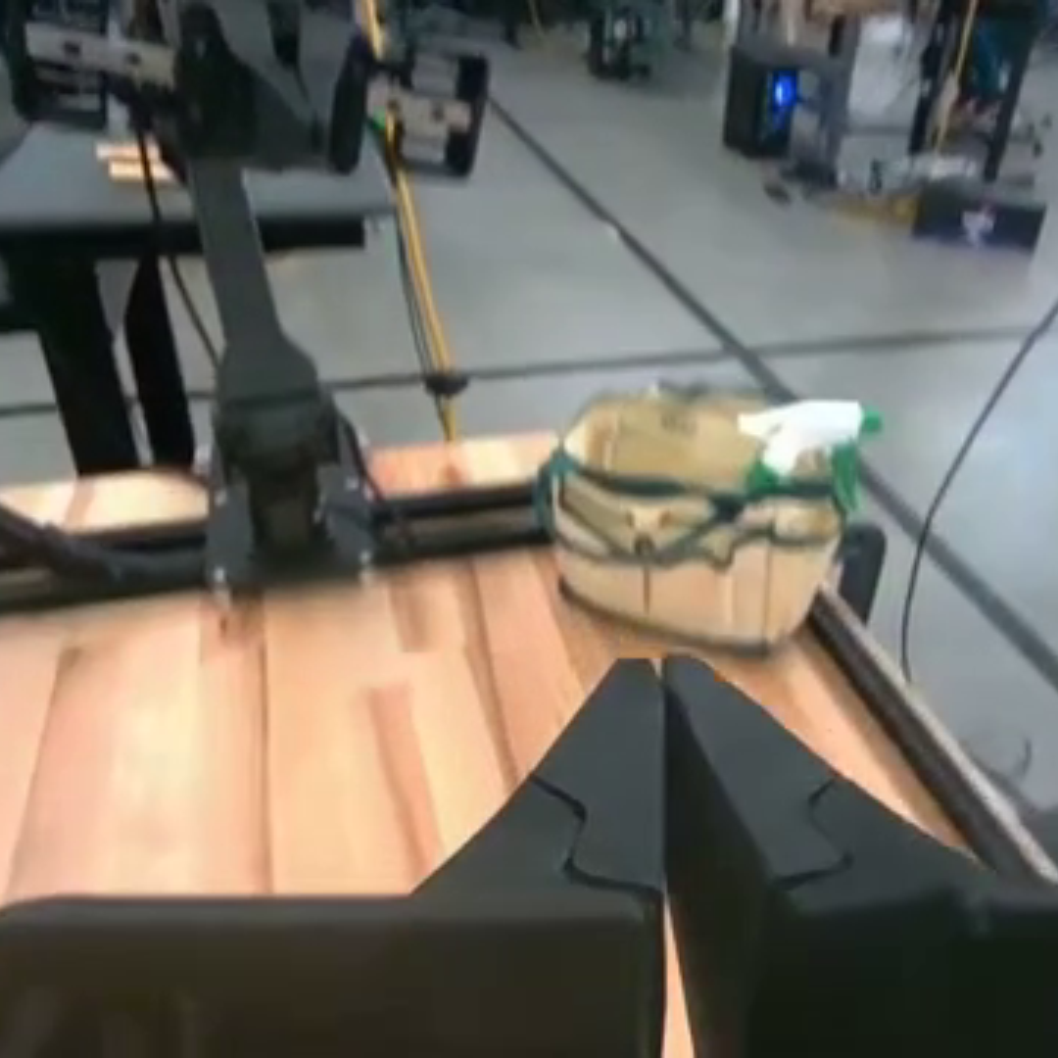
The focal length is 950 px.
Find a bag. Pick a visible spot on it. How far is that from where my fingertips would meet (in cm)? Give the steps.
Where the fingertips would meet: pixel (656, 697), depth ≈ 10.9 cm
Bag: pixel (697, 524), depth ≈ 61.0 cm
Forward = object depth - fingertip depth = 61.0 - 10.9 = 50.1 cm
Right of the fingertips ≈ 7.5 cm
Down from the fingertips ≈ -2.5 cm
Total distance = sqrt(forward^2 + right^2 + down^2) = sqrt(50.1^2 + 7.5^2 + (-2.5)^2) = 50.7 cm
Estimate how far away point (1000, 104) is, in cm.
449.3
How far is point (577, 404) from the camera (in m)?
2.86
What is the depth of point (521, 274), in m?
3.73
